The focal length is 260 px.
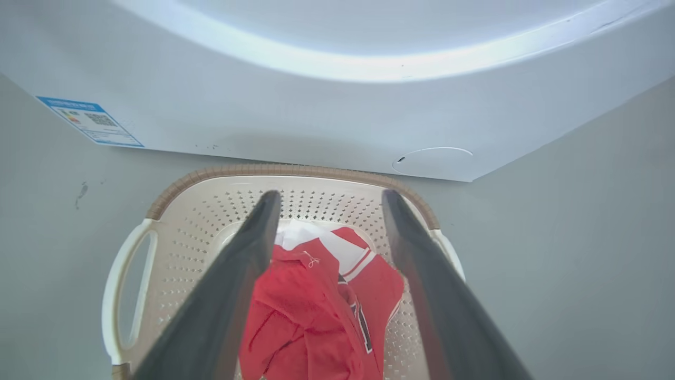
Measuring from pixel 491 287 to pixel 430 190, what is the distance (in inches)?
7.61

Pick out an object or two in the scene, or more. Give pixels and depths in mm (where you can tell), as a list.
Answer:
- plain cloth [296, 322]
- basket [284, 170]: 286 mm
- jersey [377, 285]: 331 mm

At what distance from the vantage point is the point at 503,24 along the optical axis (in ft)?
0.630

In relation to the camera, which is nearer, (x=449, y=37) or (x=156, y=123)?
(x=449, y=37)

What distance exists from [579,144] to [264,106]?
727 millimetres

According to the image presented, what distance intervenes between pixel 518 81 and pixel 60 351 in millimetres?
595

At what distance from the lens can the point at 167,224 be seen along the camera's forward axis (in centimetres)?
26.0

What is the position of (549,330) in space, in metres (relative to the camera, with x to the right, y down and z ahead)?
(0.364, 0.250, 0.425)

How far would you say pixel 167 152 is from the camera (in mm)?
406

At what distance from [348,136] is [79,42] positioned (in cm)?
26.2

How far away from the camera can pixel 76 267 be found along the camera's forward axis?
336 mm

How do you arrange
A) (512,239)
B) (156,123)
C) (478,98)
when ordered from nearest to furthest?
(478,98), (156,123), (512,239)

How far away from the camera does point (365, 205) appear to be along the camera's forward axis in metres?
0.336

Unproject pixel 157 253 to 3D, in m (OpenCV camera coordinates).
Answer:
(-0.176, 0.068, 0.252)

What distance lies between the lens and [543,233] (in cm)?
49.2

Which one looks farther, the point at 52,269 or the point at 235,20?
the point at 52,269

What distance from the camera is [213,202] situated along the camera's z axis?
1.029 feet

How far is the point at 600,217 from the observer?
529mm
